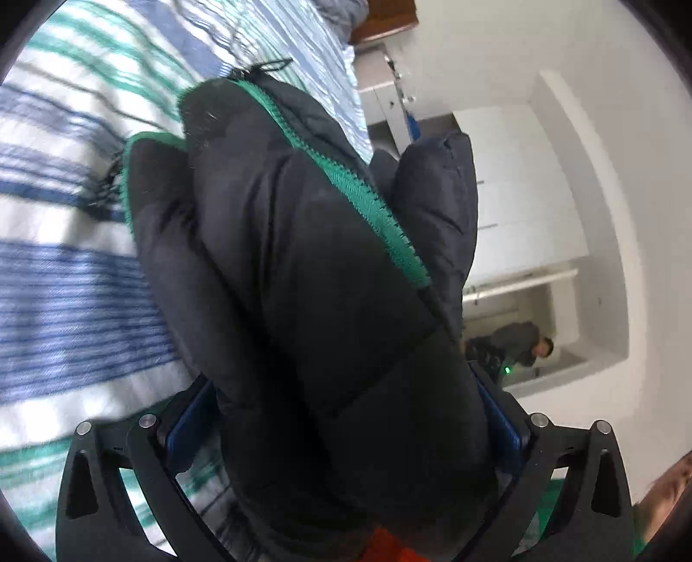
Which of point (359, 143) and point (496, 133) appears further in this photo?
point (496, 133)

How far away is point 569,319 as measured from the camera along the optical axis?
230.9cm

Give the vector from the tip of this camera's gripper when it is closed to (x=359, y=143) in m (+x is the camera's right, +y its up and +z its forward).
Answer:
(0.036, 0.402, 0.481)

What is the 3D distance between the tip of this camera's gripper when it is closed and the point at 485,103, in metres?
3.285

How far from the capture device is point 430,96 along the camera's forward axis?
199.8cm

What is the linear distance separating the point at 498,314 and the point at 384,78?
8.203 feet

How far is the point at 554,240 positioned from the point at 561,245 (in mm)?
111

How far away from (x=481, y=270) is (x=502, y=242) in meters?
0.373

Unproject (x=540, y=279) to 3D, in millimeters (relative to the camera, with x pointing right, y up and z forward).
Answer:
(1999, 90, 2214)

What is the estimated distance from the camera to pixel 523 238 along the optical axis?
2.279m

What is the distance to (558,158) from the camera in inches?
81.08

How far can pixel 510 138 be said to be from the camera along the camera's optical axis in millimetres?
2210

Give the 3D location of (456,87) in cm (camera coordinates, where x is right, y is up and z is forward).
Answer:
(106.8, 192.6, 188.0)

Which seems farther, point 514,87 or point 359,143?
point 514,87

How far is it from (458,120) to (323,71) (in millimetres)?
2642

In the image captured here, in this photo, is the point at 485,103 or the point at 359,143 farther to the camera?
the point at 485,103

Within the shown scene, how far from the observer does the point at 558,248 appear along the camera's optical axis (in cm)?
217.3

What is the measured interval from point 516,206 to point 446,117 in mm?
1236

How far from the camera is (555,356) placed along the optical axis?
2.379 meters

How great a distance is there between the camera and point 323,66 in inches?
19.78

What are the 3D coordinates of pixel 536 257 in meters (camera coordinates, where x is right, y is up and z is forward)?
(1.977, 0.320, 2.251)

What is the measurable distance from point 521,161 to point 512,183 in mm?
316

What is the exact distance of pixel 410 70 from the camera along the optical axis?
161.8 cm
